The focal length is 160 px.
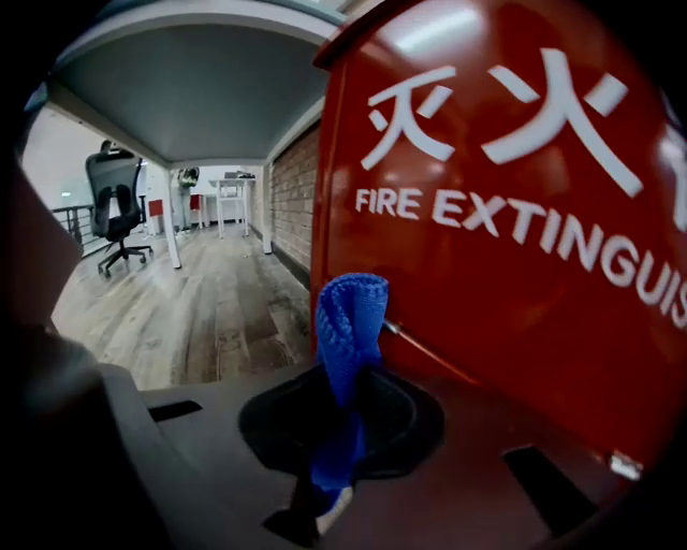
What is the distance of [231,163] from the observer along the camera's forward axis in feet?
2.735

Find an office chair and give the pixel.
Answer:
(113,216)

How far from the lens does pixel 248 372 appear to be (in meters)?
0.344

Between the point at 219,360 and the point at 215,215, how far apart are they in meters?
3.936

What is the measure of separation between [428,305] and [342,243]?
0.211ft

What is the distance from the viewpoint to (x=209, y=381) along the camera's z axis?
290 millimetres

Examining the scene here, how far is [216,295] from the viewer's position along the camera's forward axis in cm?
63.7

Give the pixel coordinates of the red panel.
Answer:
[515, 216]

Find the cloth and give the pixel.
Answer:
[349, 323]

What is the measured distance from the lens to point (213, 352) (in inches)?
14.64

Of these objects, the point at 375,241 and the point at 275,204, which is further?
the point at 275,204

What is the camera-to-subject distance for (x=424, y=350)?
0.217 feet

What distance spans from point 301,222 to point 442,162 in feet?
2.461

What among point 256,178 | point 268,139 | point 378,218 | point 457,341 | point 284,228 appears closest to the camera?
point 457,341

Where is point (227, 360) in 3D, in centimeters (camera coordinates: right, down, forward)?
(-33.1, 23.4, 36.1)

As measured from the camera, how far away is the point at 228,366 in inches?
13.55

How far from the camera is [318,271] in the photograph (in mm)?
137

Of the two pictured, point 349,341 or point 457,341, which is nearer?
point 457,341

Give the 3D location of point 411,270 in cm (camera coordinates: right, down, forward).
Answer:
(2.7, -0.2, 6.6)

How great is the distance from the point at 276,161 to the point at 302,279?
2.757 feet
